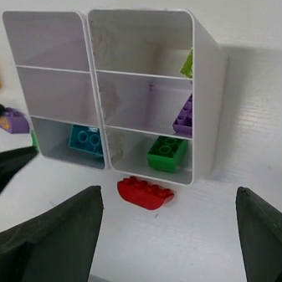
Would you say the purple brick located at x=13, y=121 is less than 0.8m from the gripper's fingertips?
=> Yes
